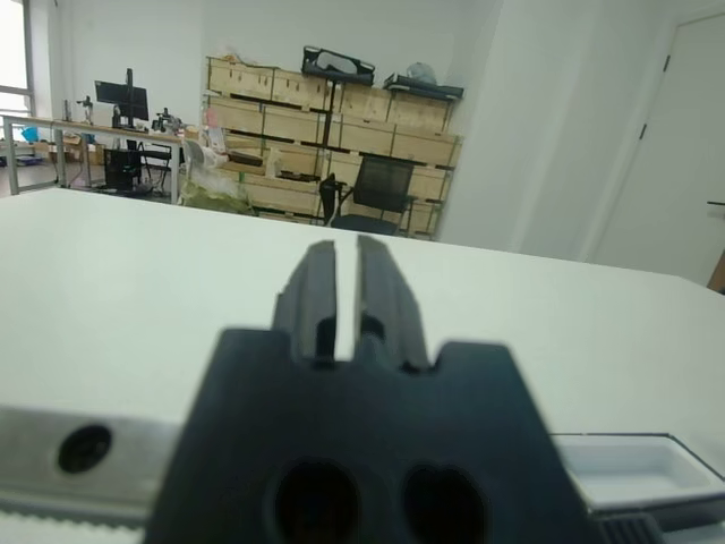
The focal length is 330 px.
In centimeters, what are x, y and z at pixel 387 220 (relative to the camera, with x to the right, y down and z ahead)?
(34.1, -39.9, 250.5)

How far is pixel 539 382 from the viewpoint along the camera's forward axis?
0.28 metres

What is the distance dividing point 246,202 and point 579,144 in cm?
231.0

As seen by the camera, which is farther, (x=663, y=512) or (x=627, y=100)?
(x=627, y=100)

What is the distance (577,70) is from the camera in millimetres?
2153

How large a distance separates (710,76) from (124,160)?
14.302 feet

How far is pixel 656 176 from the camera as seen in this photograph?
2.00 meters

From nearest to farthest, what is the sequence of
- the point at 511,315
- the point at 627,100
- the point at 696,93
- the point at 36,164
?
the point at 511,315 → the point at 696,93 → the point at 627,100 → the point at 36,164

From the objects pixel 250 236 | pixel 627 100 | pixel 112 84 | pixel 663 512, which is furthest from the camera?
pixel 112 84

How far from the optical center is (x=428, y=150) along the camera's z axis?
2.62m

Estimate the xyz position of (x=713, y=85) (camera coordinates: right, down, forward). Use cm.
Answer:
(201.0, -102.1, 169.3)

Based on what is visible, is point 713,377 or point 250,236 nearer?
point 713,377

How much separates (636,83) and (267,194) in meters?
2.62

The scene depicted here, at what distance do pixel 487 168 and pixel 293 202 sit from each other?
4.788 feet

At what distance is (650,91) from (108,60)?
4.28 metres

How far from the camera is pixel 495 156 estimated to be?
238.0 cm

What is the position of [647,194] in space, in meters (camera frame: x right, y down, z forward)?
(1.886, -0.490, 2.037)

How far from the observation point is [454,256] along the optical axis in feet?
1.97

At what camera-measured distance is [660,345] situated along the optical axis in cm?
38.3

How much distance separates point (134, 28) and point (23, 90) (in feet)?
4.67

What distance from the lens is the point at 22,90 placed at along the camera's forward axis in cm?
319.7

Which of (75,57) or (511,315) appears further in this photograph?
(75,57)

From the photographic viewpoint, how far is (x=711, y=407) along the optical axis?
0.28 meters
